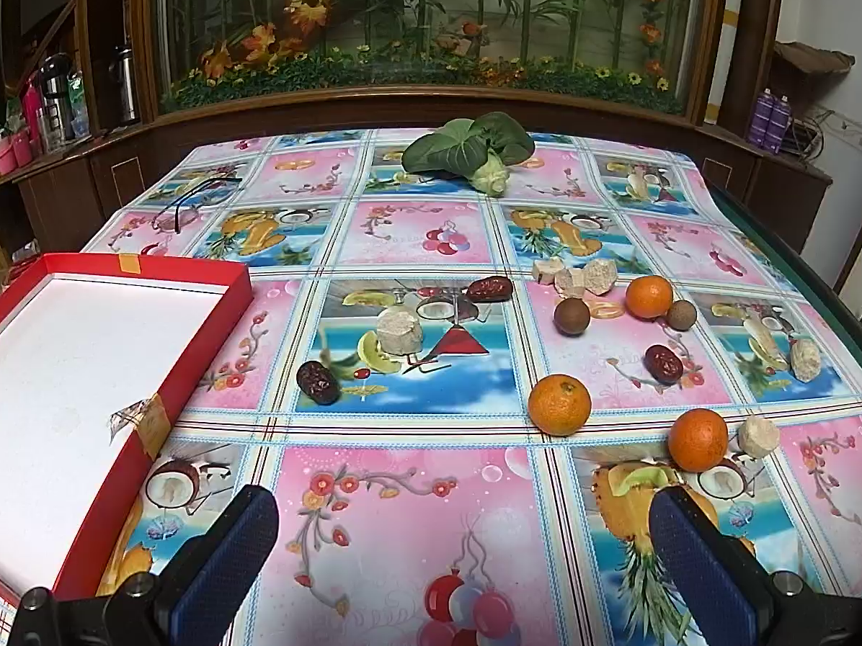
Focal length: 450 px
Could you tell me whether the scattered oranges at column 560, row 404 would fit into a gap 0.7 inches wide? Nope
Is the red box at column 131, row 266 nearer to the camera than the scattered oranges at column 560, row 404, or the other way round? The scattered oranges is nearer.
